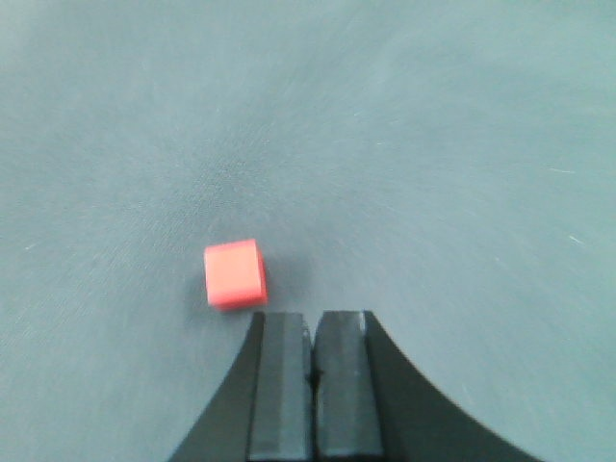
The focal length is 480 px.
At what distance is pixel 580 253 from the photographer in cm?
35.7

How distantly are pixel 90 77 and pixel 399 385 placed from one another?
437 mm

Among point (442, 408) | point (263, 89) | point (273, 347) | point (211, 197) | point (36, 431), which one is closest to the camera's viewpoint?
point (442, 408)

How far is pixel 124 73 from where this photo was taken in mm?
435

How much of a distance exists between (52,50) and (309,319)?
1.143ft

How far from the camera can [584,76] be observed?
0.42 m

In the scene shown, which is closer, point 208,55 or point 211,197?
point 211,197

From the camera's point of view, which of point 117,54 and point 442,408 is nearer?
point 442,408

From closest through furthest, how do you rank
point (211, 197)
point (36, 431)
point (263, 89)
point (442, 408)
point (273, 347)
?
point (442, 408) < point (273, 347) < point (36, 431) < point (211, 197) < point (263, 89)

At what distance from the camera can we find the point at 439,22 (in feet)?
1.49

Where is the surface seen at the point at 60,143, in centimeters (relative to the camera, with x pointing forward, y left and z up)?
(40.4, 20.9, 6.0)

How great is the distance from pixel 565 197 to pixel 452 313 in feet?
0.44

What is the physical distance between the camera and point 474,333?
334 mm

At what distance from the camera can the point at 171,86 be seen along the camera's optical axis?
16.88 inches

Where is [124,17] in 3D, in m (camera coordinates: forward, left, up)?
(0.463, 0.177, 0.191)

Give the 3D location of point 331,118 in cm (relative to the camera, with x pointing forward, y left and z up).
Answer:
(41.1, -2.1, 8.4)

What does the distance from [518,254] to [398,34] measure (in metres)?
0.23

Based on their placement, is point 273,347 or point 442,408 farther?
point 273,347

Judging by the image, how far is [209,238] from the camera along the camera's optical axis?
14.41 inches

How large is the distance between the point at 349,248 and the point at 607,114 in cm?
25.4

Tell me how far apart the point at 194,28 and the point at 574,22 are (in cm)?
35.9

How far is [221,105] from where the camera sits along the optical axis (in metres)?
0.42

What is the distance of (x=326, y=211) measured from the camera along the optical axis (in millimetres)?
374
